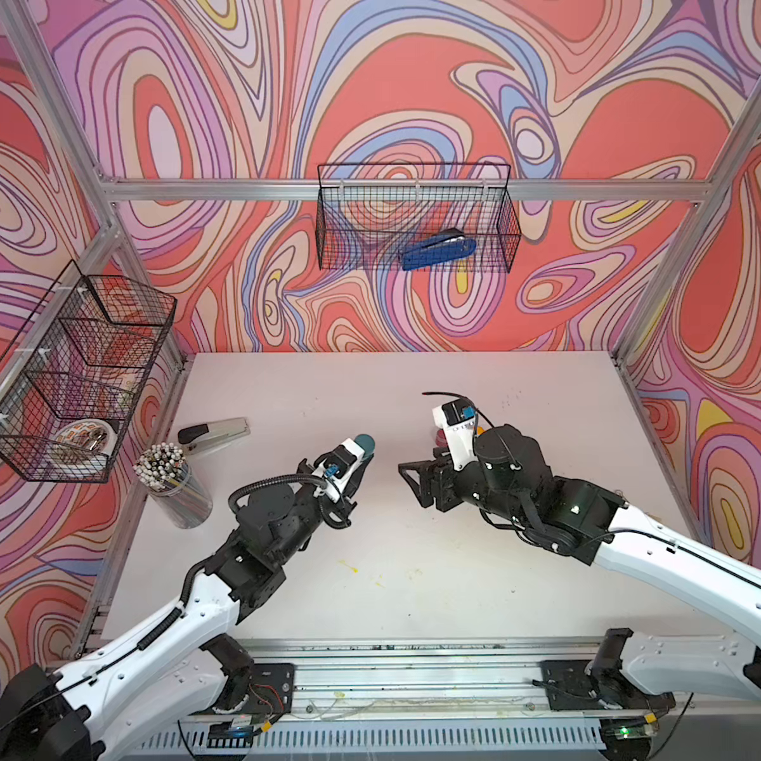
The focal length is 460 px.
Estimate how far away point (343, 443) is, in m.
0.614
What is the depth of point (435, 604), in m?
0.840
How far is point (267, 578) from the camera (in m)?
0.580
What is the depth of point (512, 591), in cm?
85.1
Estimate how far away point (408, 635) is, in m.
0.791
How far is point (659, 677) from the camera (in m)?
0.587
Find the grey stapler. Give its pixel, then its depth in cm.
(223, 432), 104.9 cm
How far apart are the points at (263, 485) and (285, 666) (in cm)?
43.9
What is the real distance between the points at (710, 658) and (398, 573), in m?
0.484
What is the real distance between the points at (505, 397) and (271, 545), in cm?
74.3
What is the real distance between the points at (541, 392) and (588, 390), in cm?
11.7
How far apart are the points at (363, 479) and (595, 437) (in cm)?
63.0
